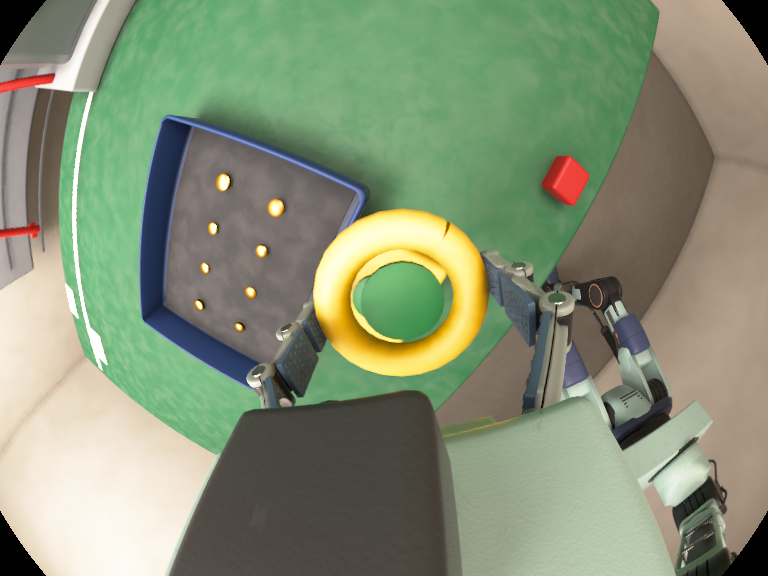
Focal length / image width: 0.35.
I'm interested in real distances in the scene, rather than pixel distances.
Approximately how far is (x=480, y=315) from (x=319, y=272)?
102 mm

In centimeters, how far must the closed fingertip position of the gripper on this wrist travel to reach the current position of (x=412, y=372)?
5.1

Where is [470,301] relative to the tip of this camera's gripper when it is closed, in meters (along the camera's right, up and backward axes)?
(0.041, -0.002, 0.015)

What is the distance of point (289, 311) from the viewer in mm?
430

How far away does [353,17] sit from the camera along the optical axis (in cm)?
23.9

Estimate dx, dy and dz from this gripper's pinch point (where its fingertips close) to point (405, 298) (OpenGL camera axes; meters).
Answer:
(0.001, 0.000, 0.012)

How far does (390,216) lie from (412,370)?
10.0 centimetres

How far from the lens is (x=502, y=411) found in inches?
61.02

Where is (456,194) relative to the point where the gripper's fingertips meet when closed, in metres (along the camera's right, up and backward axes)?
(0.089, 0.137, -0.177)

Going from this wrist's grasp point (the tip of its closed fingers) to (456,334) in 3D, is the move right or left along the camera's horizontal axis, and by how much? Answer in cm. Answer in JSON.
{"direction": "right", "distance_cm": 3.5}

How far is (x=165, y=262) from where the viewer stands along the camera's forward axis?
40.7cm

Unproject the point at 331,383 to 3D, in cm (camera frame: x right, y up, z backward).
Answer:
(-10.5, -19.2, -50.7)

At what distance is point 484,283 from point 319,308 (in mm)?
101

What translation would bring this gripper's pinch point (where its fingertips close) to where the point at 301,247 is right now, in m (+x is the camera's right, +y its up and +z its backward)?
(-0.134, 0.067, -0.211)

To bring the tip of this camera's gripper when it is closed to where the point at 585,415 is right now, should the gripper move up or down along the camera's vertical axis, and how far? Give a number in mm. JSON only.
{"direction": "down", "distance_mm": 17}

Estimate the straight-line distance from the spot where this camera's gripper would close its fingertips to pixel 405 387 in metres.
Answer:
0.382

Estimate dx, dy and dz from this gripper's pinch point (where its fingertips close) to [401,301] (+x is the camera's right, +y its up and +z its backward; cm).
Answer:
(-0.1, -0.1, 1.2)

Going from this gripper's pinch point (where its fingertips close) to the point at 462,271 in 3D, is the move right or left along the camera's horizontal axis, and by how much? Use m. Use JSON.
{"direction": "right", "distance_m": 0.034}

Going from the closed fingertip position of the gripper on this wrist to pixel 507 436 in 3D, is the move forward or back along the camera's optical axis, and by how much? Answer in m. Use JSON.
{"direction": "back", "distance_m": 0.132}

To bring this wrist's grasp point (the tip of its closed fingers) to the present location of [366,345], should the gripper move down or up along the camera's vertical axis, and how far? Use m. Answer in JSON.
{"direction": "down", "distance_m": 0.031}
